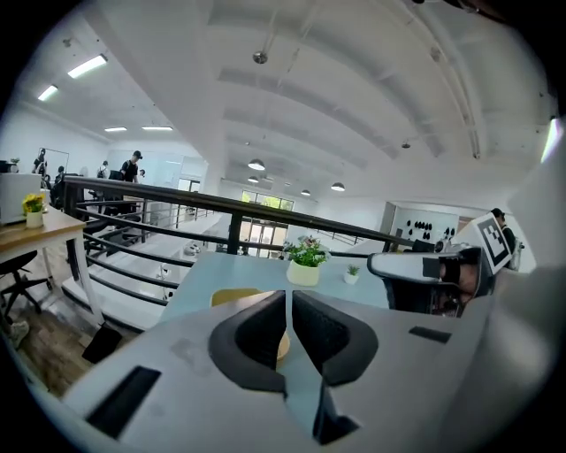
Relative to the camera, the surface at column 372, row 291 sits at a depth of 501 mm.
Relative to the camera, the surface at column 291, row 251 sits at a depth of 499 mm.
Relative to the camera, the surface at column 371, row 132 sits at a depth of 2831 mm.
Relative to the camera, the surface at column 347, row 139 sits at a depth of 3434 mm.
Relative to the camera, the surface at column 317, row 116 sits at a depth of 2862 mm.
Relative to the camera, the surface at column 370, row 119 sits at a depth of 2441 mm.
